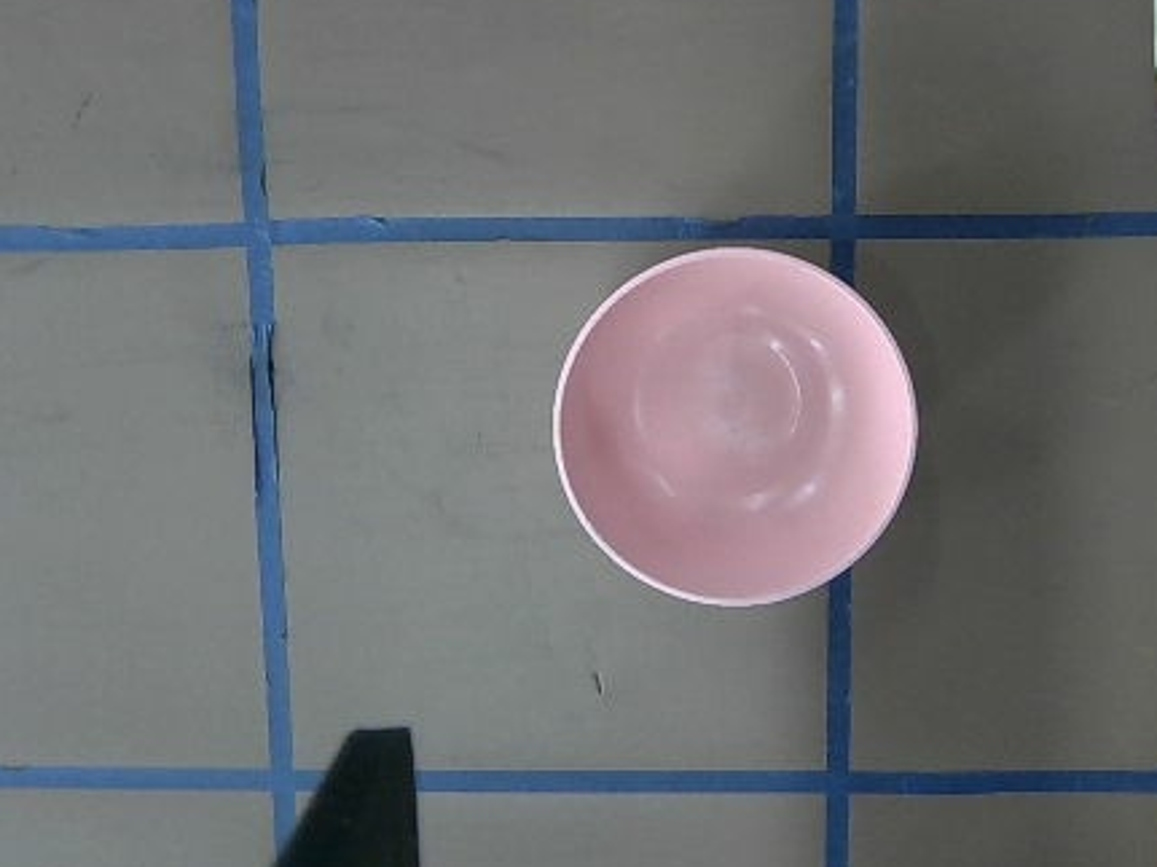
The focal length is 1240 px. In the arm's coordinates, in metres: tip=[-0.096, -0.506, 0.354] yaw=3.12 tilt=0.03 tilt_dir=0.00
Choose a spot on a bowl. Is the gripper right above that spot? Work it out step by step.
Bowl: pixel (731, 425)
Where the gripper would land: (746, 358)
Error right in the image ≈ -0.006 m
Error up in the image ≈ -0.027 m
Image right, in the arm's axes = (cos(yaw), sin(yaw)) = (cos(3.12), sin(3.12)) = (-1.000, 0.022)
Image up, in the arm's axes = (-sin(yaw), cos(yaw)) = (-0.022, -1.000)
Move = error right × image right + error up × image up = -0.006 × (-1.000, 0.022) + (-0.027) × (-0.022, -1.000) = (0.007, 0.027) m
New position = tip + move = (-0.096, -0.506) + (0.007, 0.027) = (-0.089, -0.479) m
Distance to move = √(0.007² + 0.027²) = 0.028 m
Lined up (within 0.02 m)? 0.028 ≥ 0.02, so no
